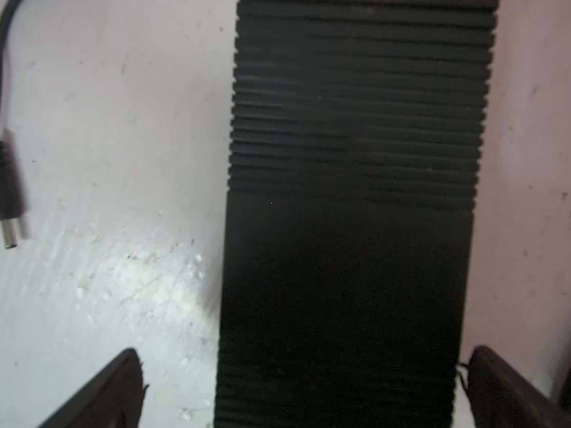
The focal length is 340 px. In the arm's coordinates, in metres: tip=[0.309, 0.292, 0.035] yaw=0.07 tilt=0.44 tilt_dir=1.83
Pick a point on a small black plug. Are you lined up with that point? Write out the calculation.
Small black plug: pixel (4, 203)
Where the gripper would land: (298, 353)
Gap right in the image ≈ -0.104 m
Gap up in the image ≈ 0.038 m
Image right, in the arm's axes = (cos(yaw), sin(yaw)) = (cos(0.07), sin(0.07)) = (0.998, 0.070)
Image up, in the arm's axes = (-sin(yaw), cos(yaw)) = (-0.070, 0.998)
Move = gap right × image right + gap up × image up = -0.104 × (0.998, 0.070) + 0.038 × (-0.070, 0.998) = (-0.106, 0.031) m
Target = tip + move = (0.309, 0.292) + (-0.106, 0.031) = (0.203, 0.323) m
Length of the move = √((-0.106)² + 0.031²) = 0.110 m
Lined up (within 0.02 m)? 0.110 ≥ 0.02, so no
